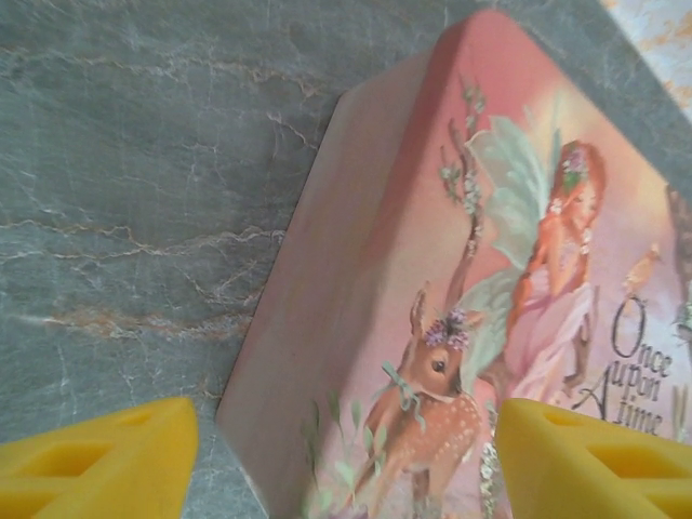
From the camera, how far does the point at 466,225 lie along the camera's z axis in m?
0.130

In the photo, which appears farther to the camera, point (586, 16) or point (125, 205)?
point (586, 16)

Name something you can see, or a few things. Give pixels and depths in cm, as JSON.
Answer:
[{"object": "pink box", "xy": [454, 270], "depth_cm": 12.9}]

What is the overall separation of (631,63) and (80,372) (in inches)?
16.18

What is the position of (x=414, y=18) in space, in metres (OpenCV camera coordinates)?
(0.038, -0.126, 0.220)

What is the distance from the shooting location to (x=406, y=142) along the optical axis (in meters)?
0.131

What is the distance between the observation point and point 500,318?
0.141m

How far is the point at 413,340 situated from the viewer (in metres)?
0.122

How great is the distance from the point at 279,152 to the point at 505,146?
0.096 meters

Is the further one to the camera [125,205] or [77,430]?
[125,205]

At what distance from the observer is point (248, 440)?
0.146 metres

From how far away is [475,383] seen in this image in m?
0.137

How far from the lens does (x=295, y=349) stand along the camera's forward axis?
0.142 meters

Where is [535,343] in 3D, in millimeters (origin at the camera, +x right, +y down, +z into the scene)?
(70, 30, 152)

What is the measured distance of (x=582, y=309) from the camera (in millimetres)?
165

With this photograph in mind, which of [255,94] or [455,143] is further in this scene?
[255,94]

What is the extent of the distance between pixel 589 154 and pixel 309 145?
0.377ft

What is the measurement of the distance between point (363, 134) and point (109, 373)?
0.434 ft
